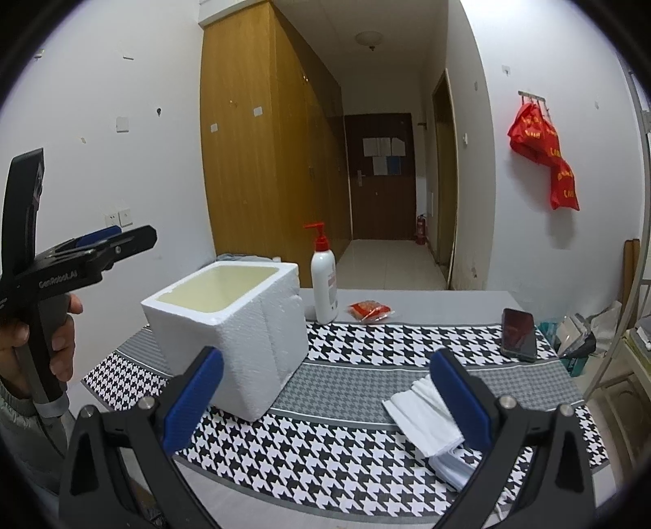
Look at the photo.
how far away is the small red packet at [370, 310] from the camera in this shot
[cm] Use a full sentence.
The small red packet at [370, 310] lies at roughly 49.9 centimeters from the camera.
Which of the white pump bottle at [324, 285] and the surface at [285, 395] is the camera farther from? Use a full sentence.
For the white pump bottle at [324, 285] versus the surface at [285, 395], the deeper object is the white pump bottle at [324, 285].
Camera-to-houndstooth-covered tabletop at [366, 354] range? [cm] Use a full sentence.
Seen from the camera, the houndstooth-covered tabletop at [366, 354] lies at a depth of 41.1 centimeters.
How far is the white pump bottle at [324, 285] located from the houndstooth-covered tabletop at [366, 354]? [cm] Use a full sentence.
The real-world distance between the white pump bottle at [324, 285] and the houndstooth-covered tabletop at [366, 354] is approximately 15.2 centimeters.
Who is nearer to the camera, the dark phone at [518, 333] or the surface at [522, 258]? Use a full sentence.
For the dark phone at [518, 333] versus the surface at [522, 258], closer to the camera is the dark phone at [518, 333].
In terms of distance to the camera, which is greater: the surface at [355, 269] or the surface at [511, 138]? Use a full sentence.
When the surface at [355, 269] and the surface at [511, 138] are compared by camera distance, the farther is the surface at [355, 269].
